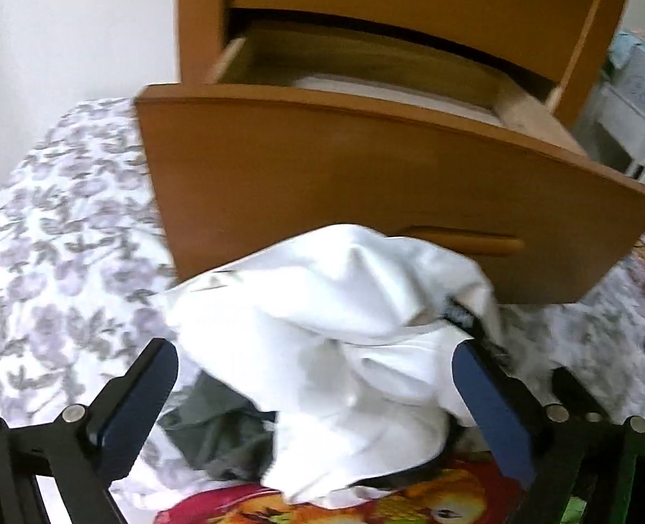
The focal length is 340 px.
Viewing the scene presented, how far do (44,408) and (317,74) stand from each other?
0.495m

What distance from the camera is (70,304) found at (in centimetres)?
31.5

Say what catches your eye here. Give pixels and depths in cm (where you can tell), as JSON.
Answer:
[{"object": "crumpled white garment", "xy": [342, 309]}, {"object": "floral grey-and-white bedsheet", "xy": [38, 254], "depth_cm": 34.2}, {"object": "dark grey cloth", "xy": [215, 436], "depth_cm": 23.8}]

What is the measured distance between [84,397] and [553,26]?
62.1 cm

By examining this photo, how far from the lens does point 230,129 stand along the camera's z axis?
13.3 centimetres

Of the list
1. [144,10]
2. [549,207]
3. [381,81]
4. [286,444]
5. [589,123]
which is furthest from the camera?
[589,123]

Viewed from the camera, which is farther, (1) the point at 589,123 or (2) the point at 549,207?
(1) the point at 589,123

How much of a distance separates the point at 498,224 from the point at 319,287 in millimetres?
120

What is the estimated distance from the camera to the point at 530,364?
0.360 meters

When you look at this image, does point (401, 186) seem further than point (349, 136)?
Yes

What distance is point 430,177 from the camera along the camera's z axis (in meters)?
0.158

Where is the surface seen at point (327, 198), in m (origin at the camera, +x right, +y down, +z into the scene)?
(0.003, -0.032, 0.168)

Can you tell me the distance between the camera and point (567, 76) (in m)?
0.271

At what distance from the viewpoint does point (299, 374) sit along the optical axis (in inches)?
7.50

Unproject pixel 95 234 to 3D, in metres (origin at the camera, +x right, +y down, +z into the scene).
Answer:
(-0.303, -0.033, 0.378)

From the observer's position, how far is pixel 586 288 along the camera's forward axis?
0.253 m

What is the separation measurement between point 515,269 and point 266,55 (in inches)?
14.23

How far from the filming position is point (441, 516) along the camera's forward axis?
0.140 metres
